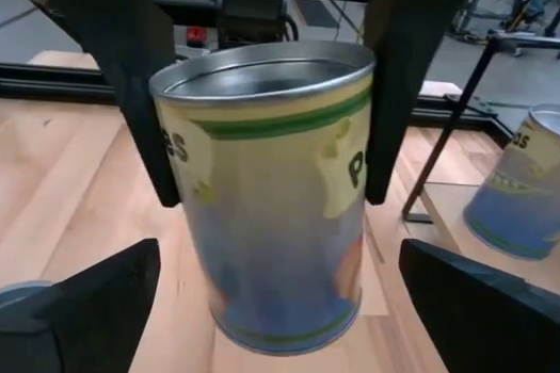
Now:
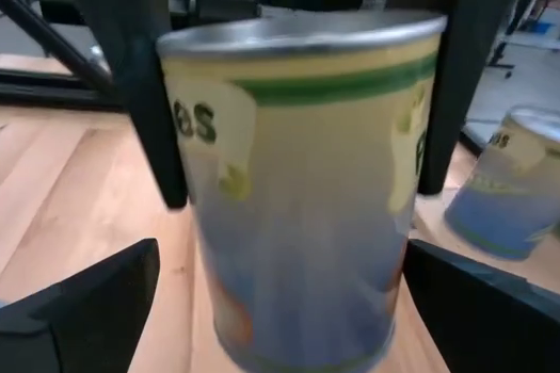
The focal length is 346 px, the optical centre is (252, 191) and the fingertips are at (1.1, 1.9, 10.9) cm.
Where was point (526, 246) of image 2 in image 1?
[544, 246]
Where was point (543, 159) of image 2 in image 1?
out of view
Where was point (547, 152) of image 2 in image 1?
out of view
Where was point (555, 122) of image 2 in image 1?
out of view
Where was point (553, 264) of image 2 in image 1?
out of view
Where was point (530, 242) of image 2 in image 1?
[549, 242]
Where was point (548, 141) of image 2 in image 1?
out of view
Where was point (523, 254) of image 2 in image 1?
[541, 253]
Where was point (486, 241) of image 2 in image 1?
[504, 240]
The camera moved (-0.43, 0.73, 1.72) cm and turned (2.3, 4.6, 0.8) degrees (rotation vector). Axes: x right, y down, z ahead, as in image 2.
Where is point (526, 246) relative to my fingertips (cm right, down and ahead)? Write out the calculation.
Match in image 1: (544, 246)
Lens distortion: small
Without the rotation = (544, 246) rotated by (-2.3, -4.6, -0.8) degrees = (502, 253)
Disparity in x = 502 - 526 = -24 px
Pixels from centre = 502 - 252 = 250 px
Depth = (focal length · move right - pixels from centre · move ahead) / disparity = (346 · (-0.43) - 250 · 1.72) / (-24) = (-148.78 - 430) / (-24) = -578.78 / (-24) = 24.1 cm
Right of the camera ≈ 19.4 cm
Down from the camera ≈ 3.9 cm
Offset = (right, down, depth) - fingertips = (19.4, 3.9, 24.1) - (1.1, 1.9, 10.9) = (18.3, 2.0, 13.2) cm
Is that point where the fingertips would close? no
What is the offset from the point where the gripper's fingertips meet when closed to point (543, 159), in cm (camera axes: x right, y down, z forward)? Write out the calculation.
Match in image 1: out of view, so can't triangulate
Depth ≈ 21.9 cm
Right of the camera ≈ 18.7 cm
Down from the camera ≈ -2.1 cm
Offset = (right, down, depth) - fingertips = (18.7, -2.1, 21.9) - (1.1, 1.9, 10.9) = (17.6, -4.0, 11.0) cm
Is that point where the fingertips would close? no
